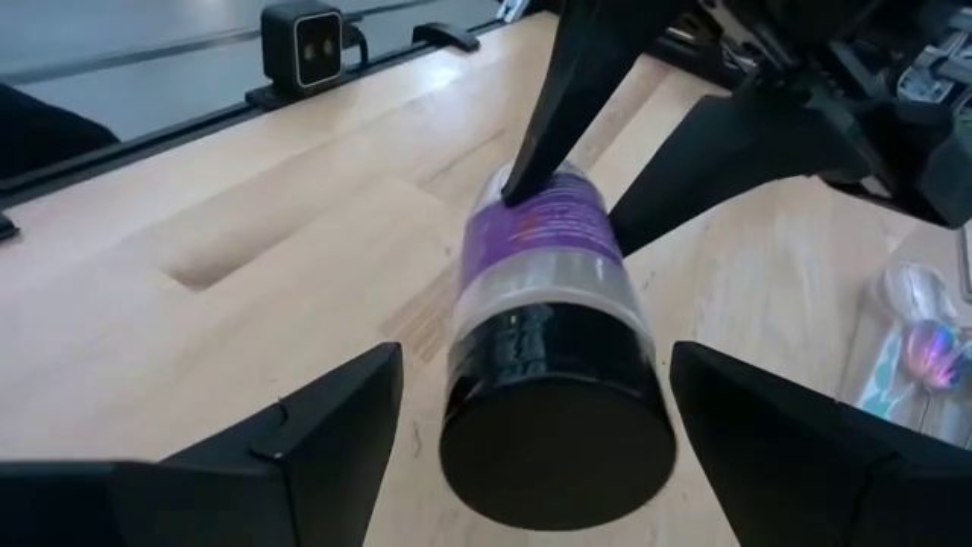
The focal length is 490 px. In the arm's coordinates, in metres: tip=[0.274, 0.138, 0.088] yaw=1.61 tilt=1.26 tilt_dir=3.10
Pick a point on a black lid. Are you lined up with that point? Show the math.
Black lid: pixel (558, 441)
Spot straight below the gripper: (535, 358)
Gap right in the image ≈ -0.002 m
Gap up in the image ≈ -0.029 m
Image right, in the arm's axes = (cos(yaw), sin(yaw)) = (cos(1.61), sin(1.61)) = (-0.039, 0.999)
Image up, in the arm's axes = (-sin(yaw), cos(yaw)) = (-0.999, -0.039)
Move = gap right × image right + gap up × image up = -0.002 × (-0.039, 0.999) + (-0.029) × (-0.999, -0.039) = (0.029, -0.001) m
Goal = tip + move = (0.274, 0.138) + (0.029, -0.001) = (0.303, 0.137) m
Length of the move = √(0.029² + (-0.001)²) = 0.029 m
Lined up (within 0.02 m)? 0.029 ≥ 0.02, so no
